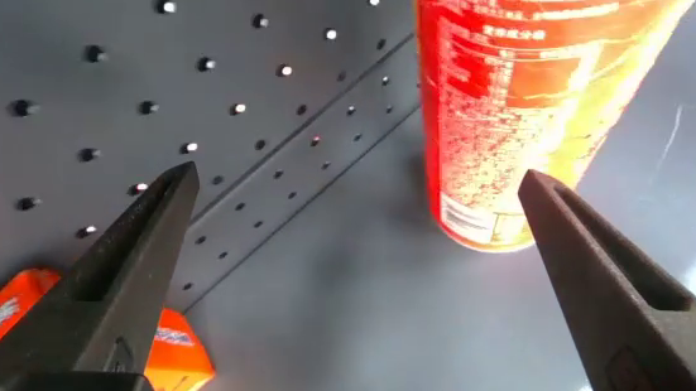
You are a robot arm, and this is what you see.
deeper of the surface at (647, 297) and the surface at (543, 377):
surface at (543, 377)
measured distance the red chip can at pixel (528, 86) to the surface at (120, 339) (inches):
4.6
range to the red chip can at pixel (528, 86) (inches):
4.6
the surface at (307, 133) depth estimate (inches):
8.0
